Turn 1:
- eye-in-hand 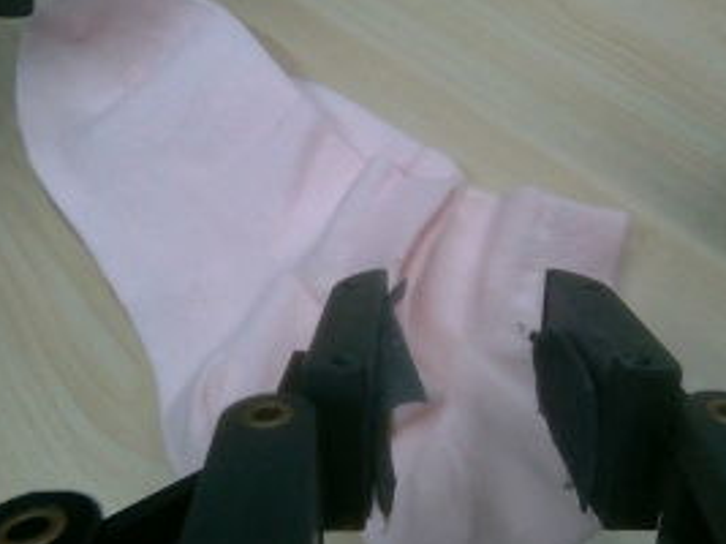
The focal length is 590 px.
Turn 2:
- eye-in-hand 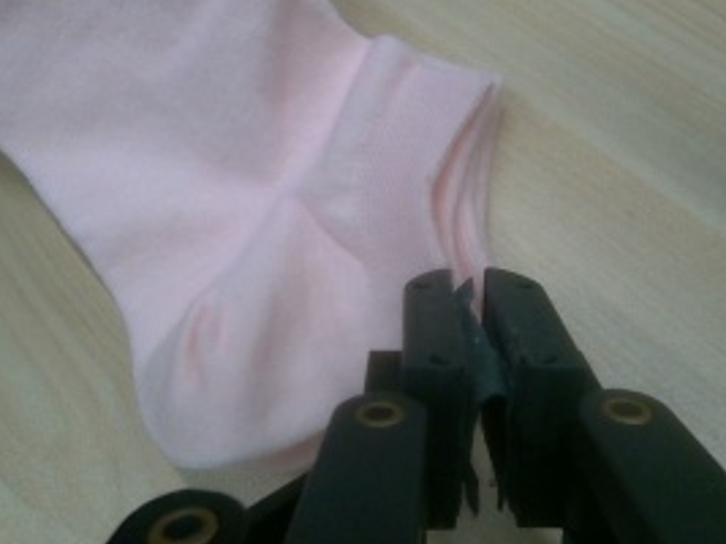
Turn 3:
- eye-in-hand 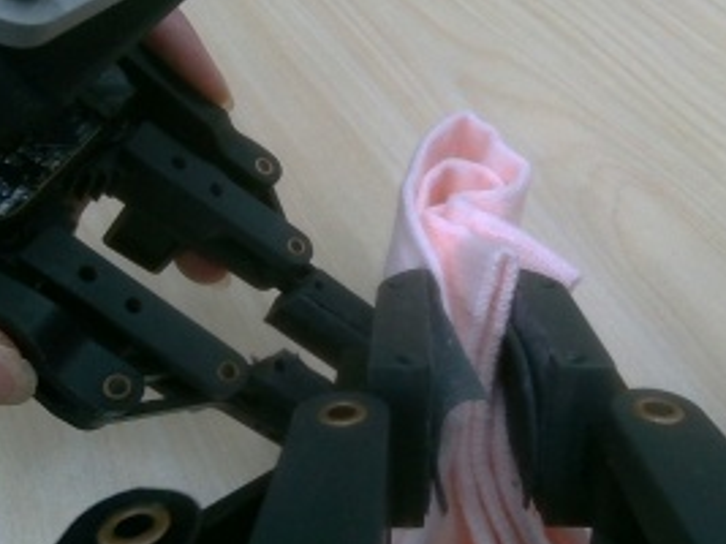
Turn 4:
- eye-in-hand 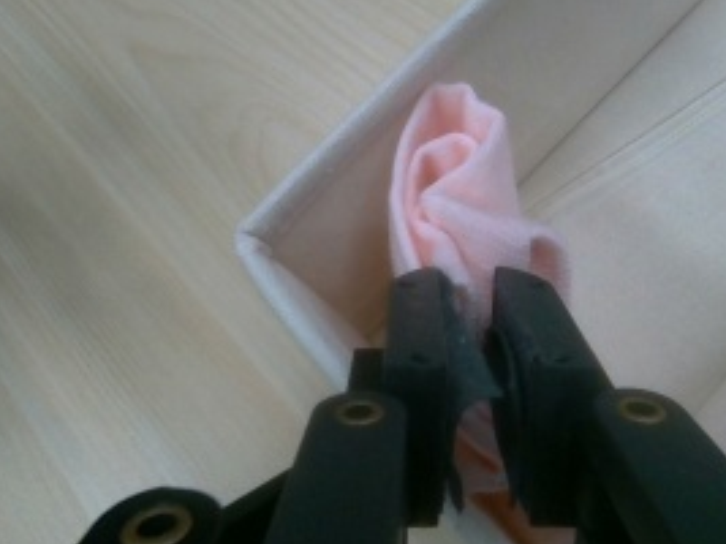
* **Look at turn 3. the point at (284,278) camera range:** 15.2cm
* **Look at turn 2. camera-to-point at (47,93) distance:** 15.2cm
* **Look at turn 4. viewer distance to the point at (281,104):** 25.5cm
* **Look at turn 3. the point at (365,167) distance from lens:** 25.0cm
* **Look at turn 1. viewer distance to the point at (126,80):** 21.1cm
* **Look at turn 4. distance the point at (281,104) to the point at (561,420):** 21.1cm
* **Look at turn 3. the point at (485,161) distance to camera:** 12.6cm
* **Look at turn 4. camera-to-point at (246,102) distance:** 26.0cm
